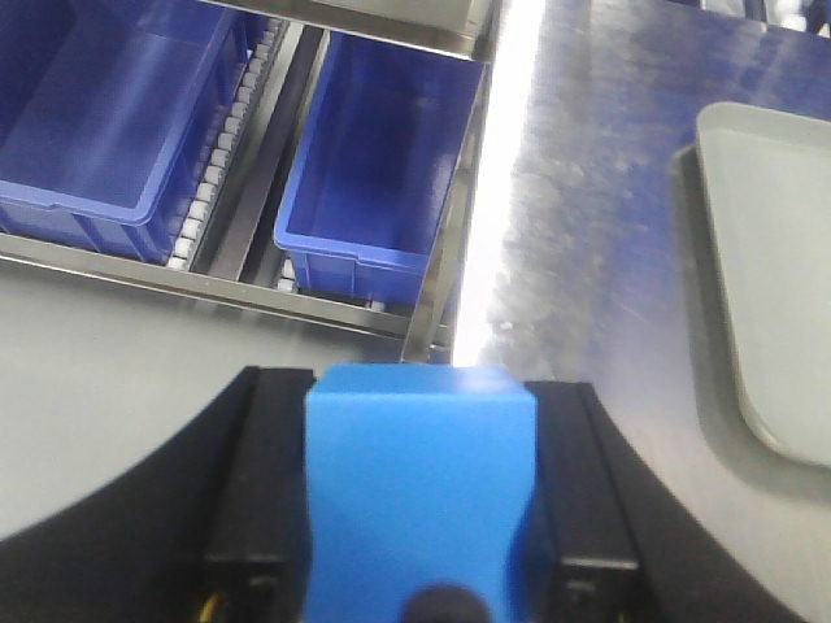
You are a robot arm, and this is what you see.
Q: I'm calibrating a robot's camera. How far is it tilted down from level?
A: 58 degrees
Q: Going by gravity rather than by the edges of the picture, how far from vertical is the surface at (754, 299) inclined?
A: 88 degrees
